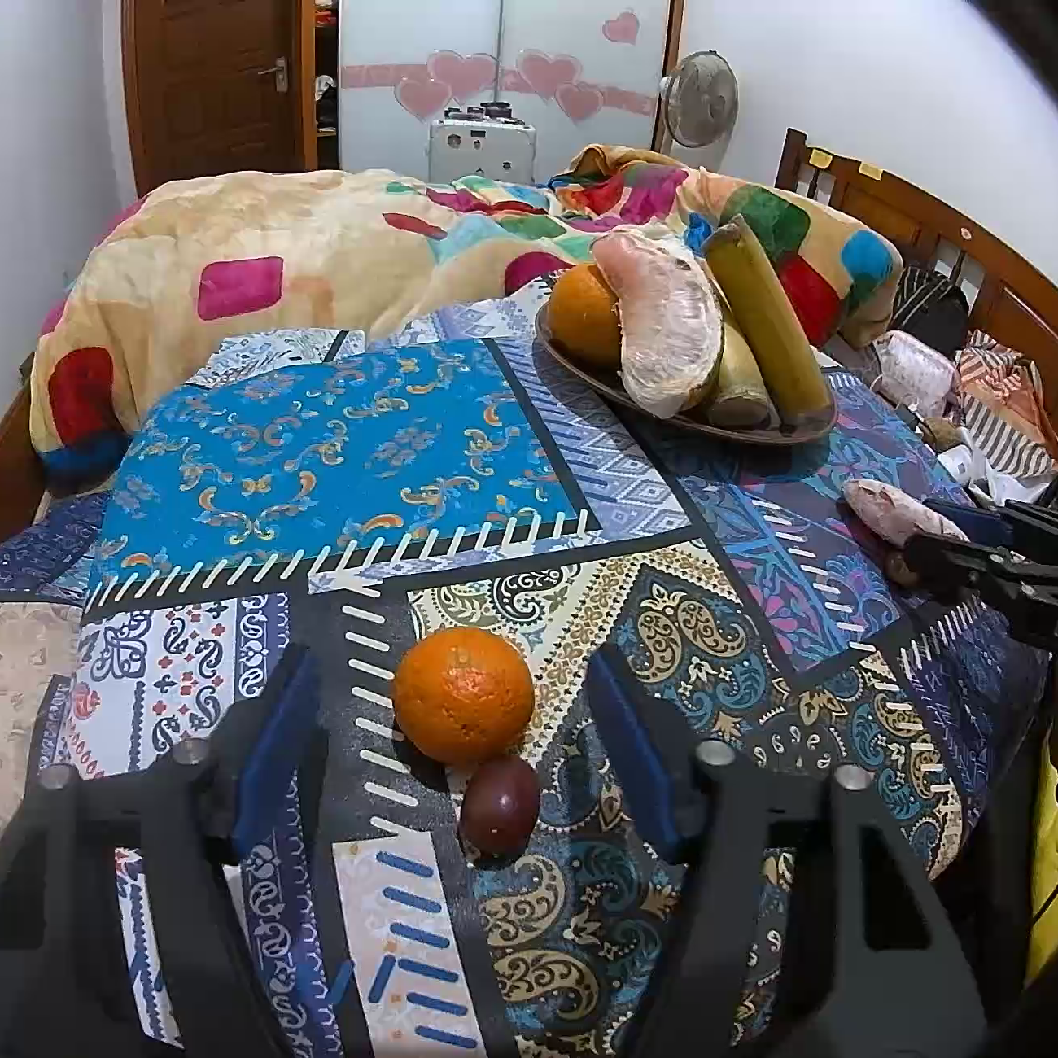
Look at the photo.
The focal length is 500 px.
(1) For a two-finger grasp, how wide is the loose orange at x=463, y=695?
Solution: 1.4 inches
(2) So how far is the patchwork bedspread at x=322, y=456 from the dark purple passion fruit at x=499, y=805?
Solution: 6.4 inches
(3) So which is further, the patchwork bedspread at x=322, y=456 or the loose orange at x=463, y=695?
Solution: The patchwork bedspread
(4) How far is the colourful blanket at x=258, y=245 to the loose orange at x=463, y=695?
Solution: 21.7 inches
